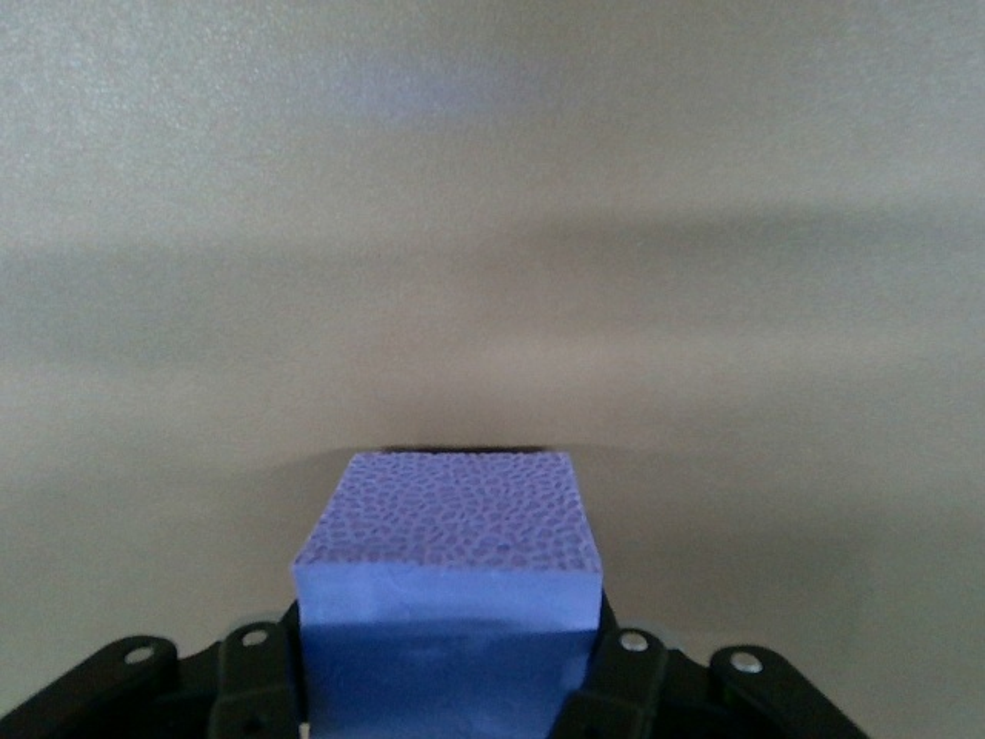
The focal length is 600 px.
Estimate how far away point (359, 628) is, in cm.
11.7
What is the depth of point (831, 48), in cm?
13.7
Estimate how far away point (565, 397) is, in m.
0.164
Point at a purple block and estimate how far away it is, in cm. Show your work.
Location: (450, 568)
Endpoints: (299, 595), (601, 595)
Apparent size = 601 − 299 = 302 px
Actual size ≈ 5.8 cm
Distance from the camera = focal length × actual size / apparent size = 600 × 5.8 / 302 = 11.5 cm
